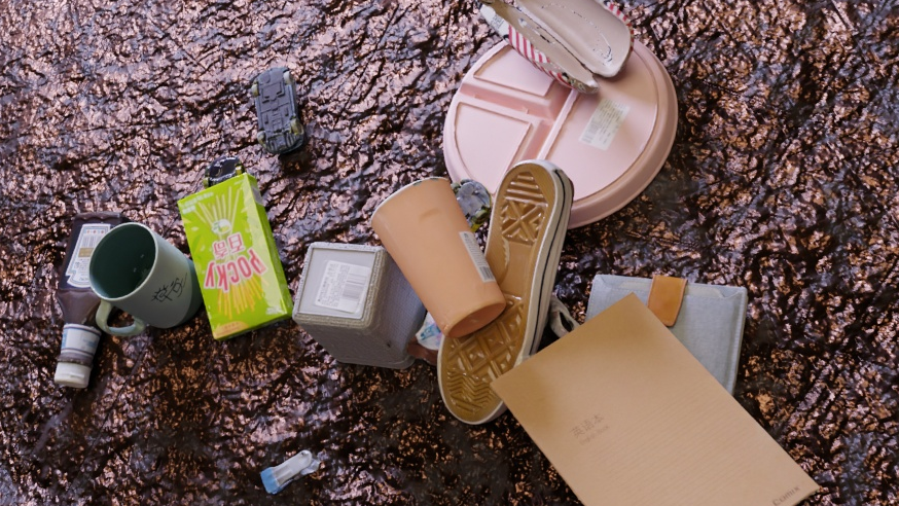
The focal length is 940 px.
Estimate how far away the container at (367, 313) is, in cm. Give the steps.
Endpoints: (293, 308), (425, 309)
Physical size ≈ 12.3 cm
Size in pixels = sqrt((425 - 293)^2 + (309 - 308)^2) = 132 px
Distance = focal length * physical size / size in pixels = 940 * 12.3 / 132 = 87.6 cm
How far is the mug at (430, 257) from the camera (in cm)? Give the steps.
Endpoints: (402, 187), (474, 332)
Physical size ≈ 13.7 cm
Size in pixels = sqrt((474 - 402)^2 + (332 - 187)^2) = 162 px
Distance = focal length * physical size / size in pixels = 940 * 13.7 / 162 = 79.5 cm
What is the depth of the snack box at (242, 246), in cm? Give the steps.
Endpoints: (214, 184), (257, 328)
Physical size ≈ 15.6 cm
Size in pixels = sqrt((257 - 214)^2 + (328 - 184)^2) = 150 px
Distance = focal length * physical size / size in pixels = 940 * 15.6 / 150 = 97.8 cm
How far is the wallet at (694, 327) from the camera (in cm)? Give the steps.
Endpoints: (586, 316), (742, 339)
Physical size ≈ 13.6 cm
Size in pixels = sqrt((742 - 586)^2 + (339 - 316)^2) = 158 px
Distance = focal length * physical size / size in pixels = 940 * 13.6 / 158 = 80.9 cm
